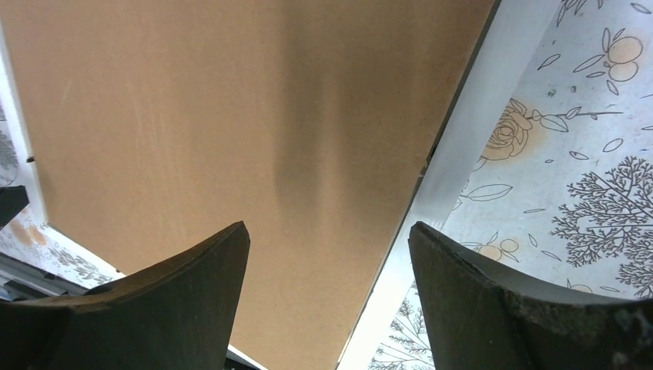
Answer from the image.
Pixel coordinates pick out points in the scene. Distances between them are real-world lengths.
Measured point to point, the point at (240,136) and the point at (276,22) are 60 mm apart.
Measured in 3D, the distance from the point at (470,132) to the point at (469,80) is 20 mm.
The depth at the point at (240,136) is 176 mm.
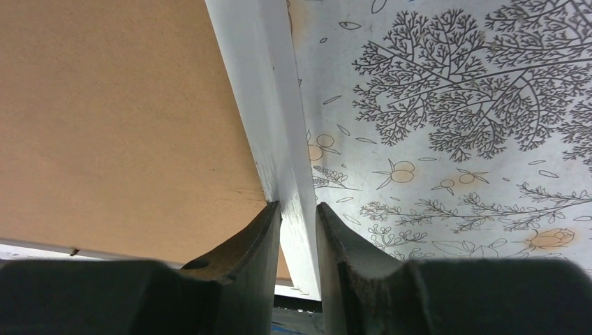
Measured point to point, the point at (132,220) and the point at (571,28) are 244 mm apart.
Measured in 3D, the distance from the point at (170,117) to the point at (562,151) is 172 mm.
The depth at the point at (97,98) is 136 mm.
